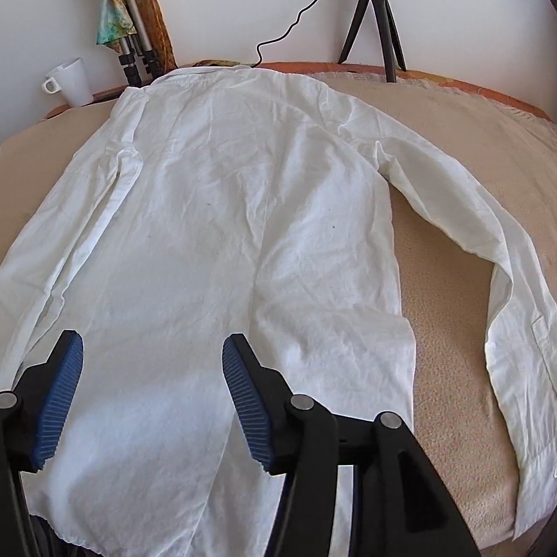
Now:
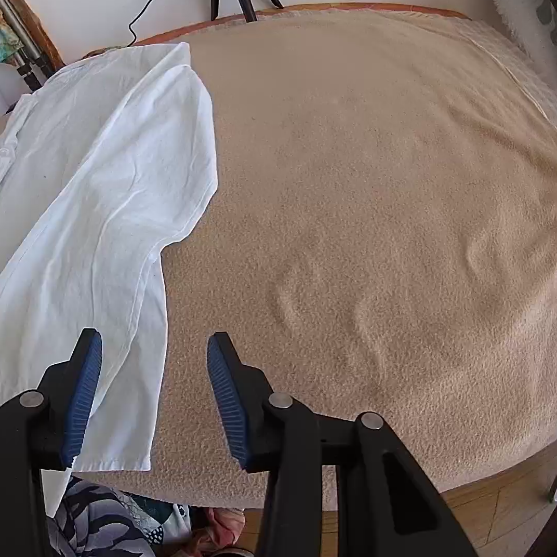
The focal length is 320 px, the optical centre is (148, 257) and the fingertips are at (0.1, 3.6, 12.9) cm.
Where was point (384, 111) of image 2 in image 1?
[525, 225]
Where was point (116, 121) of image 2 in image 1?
[297, 156]
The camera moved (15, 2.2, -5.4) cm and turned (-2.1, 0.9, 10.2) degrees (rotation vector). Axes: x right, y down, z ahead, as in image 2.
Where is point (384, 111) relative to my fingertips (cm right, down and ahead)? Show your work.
Same point in image 1: (525, 225)
Lens distortion: too large to triangulate
Estimated depth ≈ 18.5 cm
Right of the camera ≈ 19.1 cm
Down from the camera ≈ -11.8 cm
From the fingertips = (right, down, depth) − fingertips = (19.1, -11.8, 18.5) − (0.1, 3.6, 12.9) = (19.0, -15.4, 5.6) cm
Between the fingers? no
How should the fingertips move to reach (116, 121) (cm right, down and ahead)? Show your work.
Same point in image 1: (297, 156)
Lens distortion: too large to triangulate
Estimated depth ≈ 29.1 cm
Right of the camera ≈ -3.2 cm
Down from the camera ≈ -13.3 cm
From the fingertips = (right, down, depth) − fingertips = (-3.2, -13.3, 29.1) − (0.1, 3.6, 12.9) = (-3.3, -16.9, 16.2) cm
Between the fingers? no
